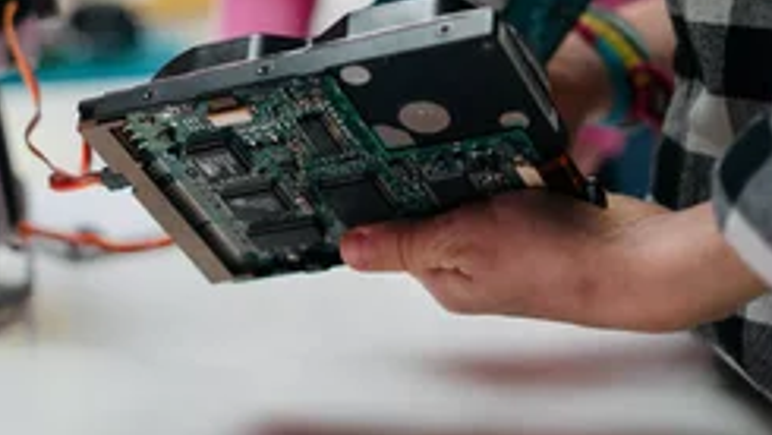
farther from viewpoint the electronic component at pixel <332, 133> vs the beaded bracelet at pixel <628, 70> ... beaded bracelet
depth reading for the cable at pixel <58, 171> (centimetres) ... 100.4
point <644, 64> distance to camera (centimetres) ... 108.7
viewer distance to point <326, 121> (centimetres) ... 91.4
point <562, 206> camera distance (centimetres) ... 91.5
